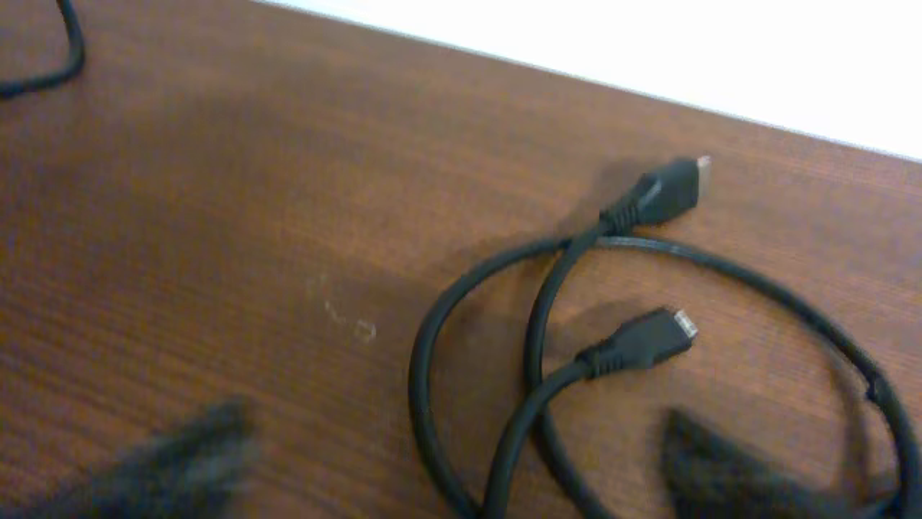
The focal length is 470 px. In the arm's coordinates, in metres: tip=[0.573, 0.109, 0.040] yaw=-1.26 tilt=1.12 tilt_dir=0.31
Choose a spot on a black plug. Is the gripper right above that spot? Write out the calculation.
Black plug: pixel (654, 336)
Where the gripper would land: (454, 481)
Offset right in the image ≈ 0.068 m
Offset up in the image ≈ 0.048 m
Image right, in the arm's axes = (cos(yaw), sin(yaw)) = (cos(-1.26), sin(-1.26)) = (0.306, -0.952)
Image up, in the arm's axes = (-sin(yaw), cos(yaw)) = (0.952, 0.306)
Move = offset right * image right + offset up * image up = 0.068 * (0.306, -0.952) + 0.048 * (0.952, 0.306) = (0.067, -0.050) m
Goal = tip + move = (0.573, 0.109) + (0.067, -0.050) = (0.640, 0.059) m
Distance to move = sqrt(0.067^2 + (-0.050)^2) = 0.084 m
Lined up (within 0.02 m)? 0.084 >= 0.02, so no
